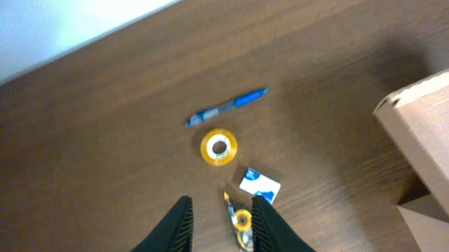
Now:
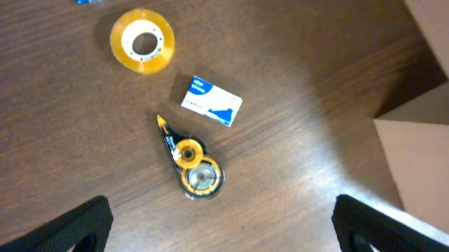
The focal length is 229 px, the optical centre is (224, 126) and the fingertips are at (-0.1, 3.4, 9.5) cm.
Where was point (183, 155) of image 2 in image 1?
[239, 220]
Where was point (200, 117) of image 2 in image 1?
[252, 195]
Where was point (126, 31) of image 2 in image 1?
[209, 140]
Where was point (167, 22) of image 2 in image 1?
[233, 135]
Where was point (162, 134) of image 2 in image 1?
[226, 204]
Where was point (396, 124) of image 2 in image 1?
[417, 215]
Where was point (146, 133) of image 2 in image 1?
[216, 202]
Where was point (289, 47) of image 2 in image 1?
[316, 147]
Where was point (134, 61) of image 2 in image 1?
[212, 158]
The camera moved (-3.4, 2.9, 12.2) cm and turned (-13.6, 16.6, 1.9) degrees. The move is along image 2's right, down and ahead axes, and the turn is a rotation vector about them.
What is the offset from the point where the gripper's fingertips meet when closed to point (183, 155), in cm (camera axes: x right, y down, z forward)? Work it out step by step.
In image 1: (239, 220)
Lens distortion: small
Corrected for the turn = (239, 220) rotated by (13.6, -16.6, -1.9) degrees = (175, 163)
Parallax in x = 175 − 183 = -8 px, too small to triangulate
Depth ≈ 22.3 cm
Right of the camera = (x − centre x) × depth / focal length = (183 − 224) × 22.3 / 229 = -4.0 cm
Down from the camera = (y − centre y) × depth / focal length = (155 − 126) × 22.3 / 229 = 2.8 cm
From the fingertips = (right, down, depth) − fingertips = (-4.0, 2.8, 22.3) − (-0.1, 3.4, 9.5) = (-3.9, -0.6, 12.8) cm
Between the fingers? no
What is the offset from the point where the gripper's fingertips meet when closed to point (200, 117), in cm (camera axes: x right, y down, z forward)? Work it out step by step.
In image 1: (252, 195)
Lens distortion: small
Corrected for the turn = (252, 195) rotated by (13.6, -16.6, -1.9) degrees = (186, 139)
Parallax in y = 139 − 117 = 22 px
Pixels from centre = 139 − 126 = 13 px
Depth = (focal length × move down − pixels from centre × move ahead) / parallax = (229 × 2.9 − 13 × 12.2) / 22 = (664.1 − 158.6) / 22 = 505.5 / 22 = 23.0 cm
Right of the camera = (x − centre x) × depth / focal length = (200 − 224) × 23.0 / 229 = -2.4 cm
Down from the camera = (y − centre y) × depth / focal length = (117 − 126) × 23.0 / 229 = -0.9 cm
From the fingertips = (right, down, depth) − fingertips = (-2.4, -0.9, 23.0) − (-0.1, 3.4, 9.5) = (-2.3, -4.3, 13.5) cm
Between the fingers? no
